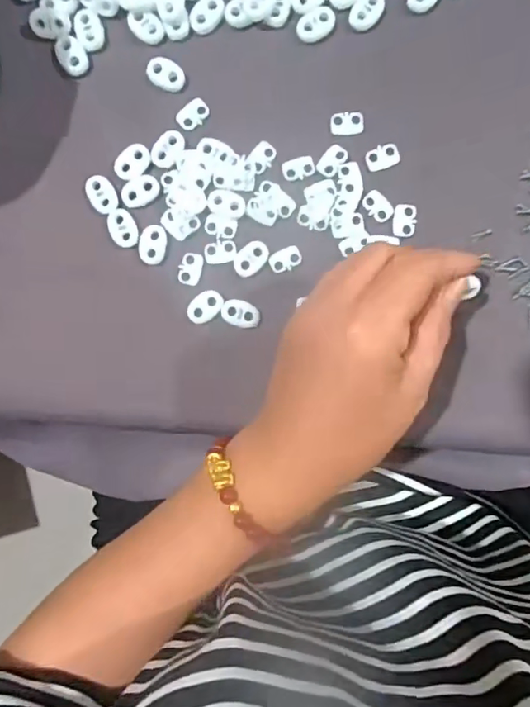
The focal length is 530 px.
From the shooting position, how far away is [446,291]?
0.254 m

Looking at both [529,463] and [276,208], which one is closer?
[276,208]

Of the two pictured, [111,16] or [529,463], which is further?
[529,463]

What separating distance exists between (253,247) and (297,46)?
0.115 m

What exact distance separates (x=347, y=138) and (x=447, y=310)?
0.399ft

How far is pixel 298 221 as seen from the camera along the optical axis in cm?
31.0

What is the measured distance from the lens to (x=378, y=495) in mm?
376

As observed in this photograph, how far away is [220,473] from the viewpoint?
0.861 feet

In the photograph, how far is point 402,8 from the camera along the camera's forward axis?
0.997 ft

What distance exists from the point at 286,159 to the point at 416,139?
7.6cm

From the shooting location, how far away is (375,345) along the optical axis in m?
0.229

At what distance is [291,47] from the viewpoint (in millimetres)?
303

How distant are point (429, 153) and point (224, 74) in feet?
0.415

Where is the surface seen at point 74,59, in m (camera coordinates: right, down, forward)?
(-0.108, -0.166, 0.303)

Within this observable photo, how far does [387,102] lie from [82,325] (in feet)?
0.718

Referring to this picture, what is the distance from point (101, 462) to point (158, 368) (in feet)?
0.438

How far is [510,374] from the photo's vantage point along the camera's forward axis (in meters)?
0.315

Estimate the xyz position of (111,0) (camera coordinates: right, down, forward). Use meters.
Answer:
(-0.084, -0.195, 0.295)

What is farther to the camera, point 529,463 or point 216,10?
point 529,463

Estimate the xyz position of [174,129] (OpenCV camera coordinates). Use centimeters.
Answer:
(-5.2, -12.8, 30.6)

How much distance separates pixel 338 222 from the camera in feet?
1.014
